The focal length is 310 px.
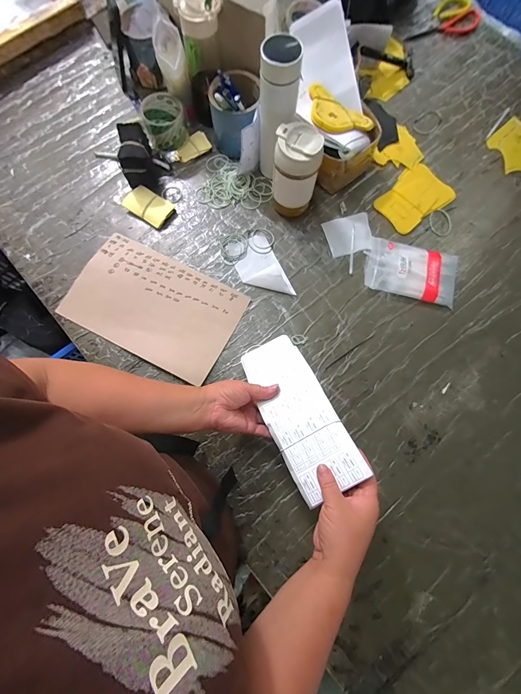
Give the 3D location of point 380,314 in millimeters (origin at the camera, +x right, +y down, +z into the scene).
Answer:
(236, -64, 601)

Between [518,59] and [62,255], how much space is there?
111.1 centimetres

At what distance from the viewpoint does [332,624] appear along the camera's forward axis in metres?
0.308

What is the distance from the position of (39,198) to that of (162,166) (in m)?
0.262

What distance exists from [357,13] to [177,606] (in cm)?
106.3

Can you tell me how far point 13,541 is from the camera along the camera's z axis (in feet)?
0.542

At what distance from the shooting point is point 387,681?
1.501 feet

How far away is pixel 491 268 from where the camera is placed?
0.614m

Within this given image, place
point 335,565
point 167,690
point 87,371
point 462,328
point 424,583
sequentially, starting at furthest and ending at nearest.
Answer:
point 462,328 > point 424,583 > point 87,371 > point 335,565 > point 167,690

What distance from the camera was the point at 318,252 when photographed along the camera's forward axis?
0.630 metres

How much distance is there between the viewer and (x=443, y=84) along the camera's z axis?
70.9cm

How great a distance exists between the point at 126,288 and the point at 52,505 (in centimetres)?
47.9

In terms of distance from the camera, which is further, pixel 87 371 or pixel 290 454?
pixel 290 454

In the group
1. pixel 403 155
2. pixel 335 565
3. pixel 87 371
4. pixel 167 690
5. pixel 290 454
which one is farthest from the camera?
pixel 403 155

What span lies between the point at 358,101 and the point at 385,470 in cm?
69.5

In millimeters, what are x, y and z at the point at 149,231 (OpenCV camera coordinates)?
(-228, -238, 628)

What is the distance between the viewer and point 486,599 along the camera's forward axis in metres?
0.481

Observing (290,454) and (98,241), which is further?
(98,241)

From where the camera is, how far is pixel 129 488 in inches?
8.93

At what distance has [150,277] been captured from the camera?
1.984 feet

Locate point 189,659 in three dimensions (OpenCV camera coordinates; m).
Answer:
(-0.045, 0.197, 0.192)

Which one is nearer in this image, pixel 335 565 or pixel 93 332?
pixel 335 565

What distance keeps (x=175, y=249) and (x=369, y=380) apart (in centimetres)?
46.5
